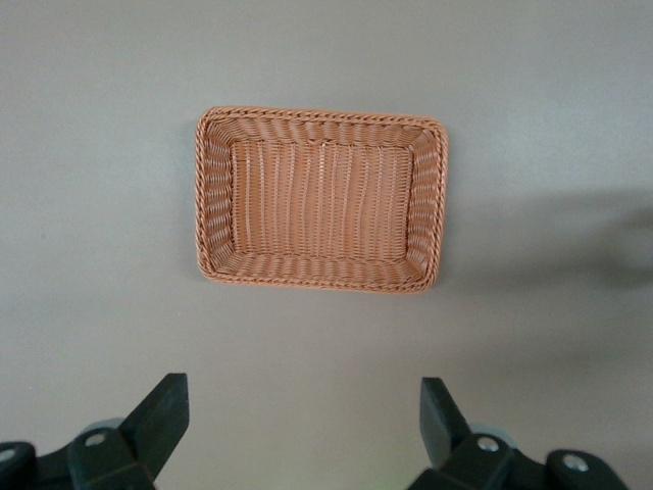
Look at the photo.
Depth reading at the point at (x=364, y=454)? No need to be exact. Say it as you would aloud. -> Sixty-seven centimetres
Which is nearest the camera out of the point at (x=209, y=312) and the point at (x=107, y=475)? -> The point at (x=107, y=475)
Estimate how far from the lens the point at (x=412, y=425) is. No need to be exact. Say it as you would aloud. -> Sixty-six centimetres
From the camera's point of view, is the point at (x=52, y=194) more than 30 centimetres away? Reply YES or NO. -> YES
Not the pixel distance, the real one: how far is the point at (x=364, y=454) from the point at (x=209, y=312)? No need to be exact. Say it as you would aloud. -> Thirty-six centimetres
